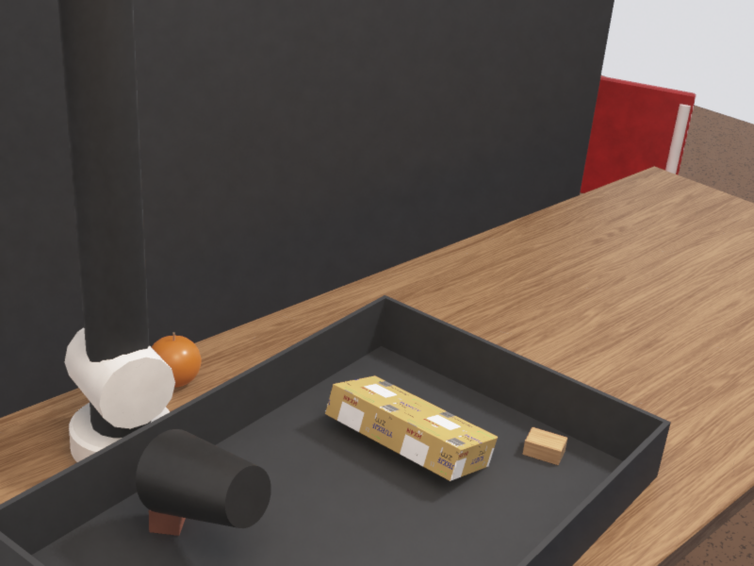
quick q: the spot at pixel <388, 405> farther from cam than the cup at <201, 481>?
yes

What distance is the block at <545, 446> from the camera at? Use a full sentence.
In this image, the depth of the block at <545, 446> is roughly 1.21 m.

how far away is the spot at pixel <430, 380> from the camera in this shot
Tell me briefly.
The depth of the spot at pixel <430, 380> is 1.35 m.

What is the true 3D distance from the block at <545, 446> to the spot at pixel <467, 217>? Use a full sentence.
The 3D distance between the block at <545, 446> and the spot at pixel <467, 217> comes to 0.85 m.

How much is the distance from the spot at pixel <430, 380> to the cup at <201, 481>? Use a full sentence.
The segment joining the spot at pixel <430, 380> and the cup at <201, 481> has a length of 0.45 m.

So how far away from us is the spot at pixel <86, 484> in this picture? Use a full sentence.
From the viewpoint of this photo, the spot at pixel <86, 484> is 1.06 m away.

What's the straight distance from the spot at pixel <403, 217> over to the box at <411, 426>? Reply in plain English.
Straight-line distance, the spot at pixel <403, 217> to the box at <411, 426>: 0.76 m.

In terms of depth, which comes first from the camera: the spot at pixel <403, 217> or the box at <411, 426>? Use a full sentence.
The spot at pixel <403, 217> and the box at <411, 426> differ in depth, and the closer of them is the box at <411, 426>.

